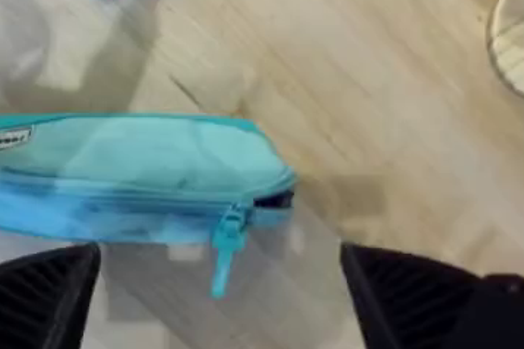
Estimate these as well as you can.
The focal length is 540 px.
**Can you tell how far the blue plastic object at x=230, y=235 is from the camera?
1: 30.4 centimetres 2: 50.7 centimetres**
1

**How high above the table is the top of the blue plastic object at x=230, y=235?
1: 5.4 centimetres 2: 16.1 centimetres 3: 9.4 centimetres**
3

